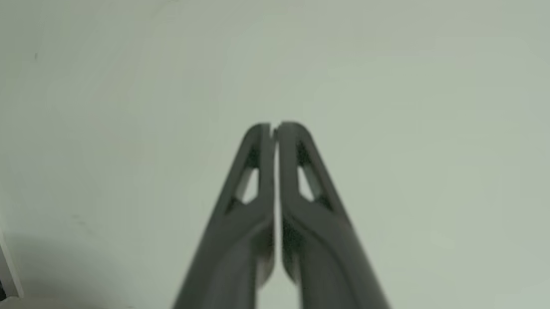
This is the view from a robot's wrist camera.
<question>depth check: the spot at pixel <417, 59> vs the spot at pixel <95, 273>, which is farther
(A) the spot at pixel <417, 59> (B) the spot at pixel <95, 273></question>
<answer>(B)</answer>
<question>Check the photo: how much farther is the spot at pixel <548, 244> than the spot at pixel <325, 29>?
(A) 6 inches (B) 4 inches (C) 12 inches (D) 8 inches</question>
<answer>(D)</answer>
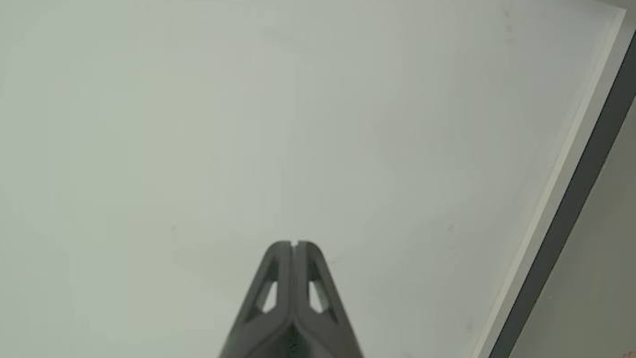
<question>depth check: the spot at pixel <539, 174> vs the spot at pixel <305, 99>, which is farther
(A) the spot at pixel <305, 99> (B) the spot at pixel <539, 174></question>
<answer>(B)</answer>
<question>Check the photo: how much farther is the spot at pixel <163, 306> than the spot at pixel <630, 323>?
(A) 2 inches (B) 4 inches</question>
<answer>(B)</answer>
